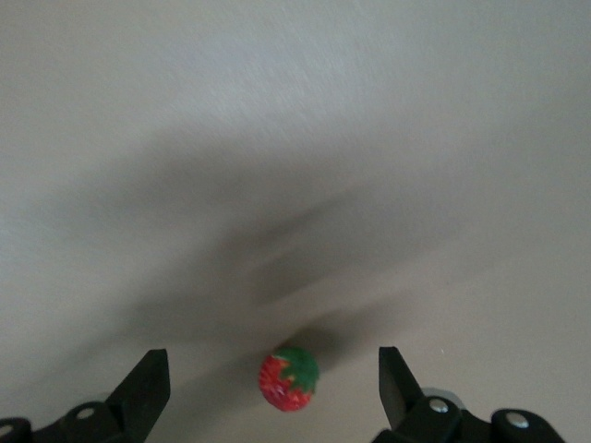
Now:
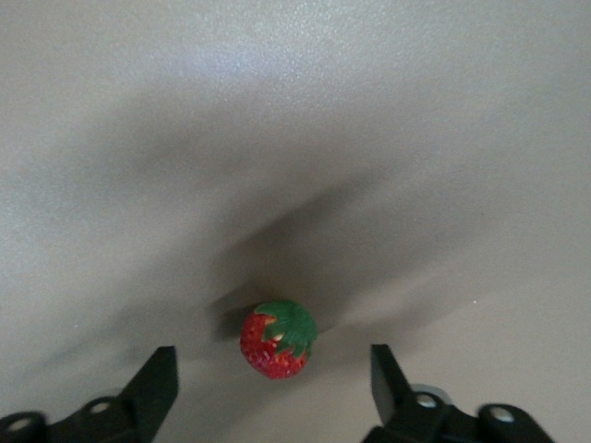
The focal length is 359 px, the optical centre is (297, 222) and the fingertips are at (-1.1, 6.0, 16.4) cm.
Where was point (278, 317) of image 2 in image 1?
[290, 362]
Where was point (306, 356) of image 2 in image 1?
[311, 393]
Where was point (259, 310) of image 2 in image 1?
[275, 355]
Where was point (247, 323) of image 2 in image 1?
[266, 365]
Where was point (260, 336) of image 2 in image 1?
[276, 376]
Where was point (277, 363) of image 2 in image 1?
[289, 398]
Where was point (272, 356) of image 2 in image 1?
[285, 392]
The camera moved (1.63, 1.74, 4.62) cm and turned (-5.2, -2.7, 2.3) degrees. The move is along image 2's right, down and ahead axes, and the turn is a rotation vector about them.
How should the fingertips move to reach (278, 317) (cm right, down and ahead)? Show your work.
In image 1: (290, 362)
Lens distortion: small
With the camera's turn undone = (290, 362) rotated by (5.2, 2.7, -2.3) degrees = (312, 326)
Disparity in x = 312 - 278 = 34 px
Pixels from centre = 312 - 297 = 15 px
Depth = (focal length * move right - pixels from centre * move ahead) / disparity = (359 * 1.63 - 15 * 4.62) / 34 = (585.17 - 69.3) / 34 = 515.87 / 34 = 15.2 cm
Right of the camera = (x - centre x) * depth / focal length = (278 - 297) * 15.2 / 359 = -0.8 cm
Down from the camera = (y - centre y) * depth / focal length = (317 - 222) * 15.2 / 359 = 4.0 cm
Offset = (right, down, depth) - fingertips = (-0.8, 4.0, 15.2) - (-1.1, 6.0, 16.4) = (0.3, -2.0, -1.2) cm
Between the fingers? no
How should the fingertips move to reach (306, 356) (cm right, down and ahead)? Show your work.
In image 1: (311, 393)
Lens distortion: small
With the camera's turn undone = (311, 393) rotated by (5.2, 2.7, -2.3) degrees = (333, 354)
Disparity in x = 333 - 306 = 27 px
Pixels from centre = 333 - 297 = 36 px
Depth = (focal length * move right - pixels from centre * move ahead) / disparity = (359 * 1.63 - 36 * 4.62) / 27 = (585.17 - 166.32) / 27 = 418.85 / 27 = 15.5 cm
Right of the camera = (x - centre x) * depth / focal length = (306 - 297) * 15.5 / 359 = 0.4 cm
Down from the camera = (y - centre y) * depth / focal length = (356 - 222) * 15.5 / 359 = 5.8 cm
Offset = (right, down, depth) - fingertips = (0.4, 5.8, 15.5) - (-1.1, 6.0, 16.4) = (1.5, -0.2, -0.9) cm
Between the fingers? yes
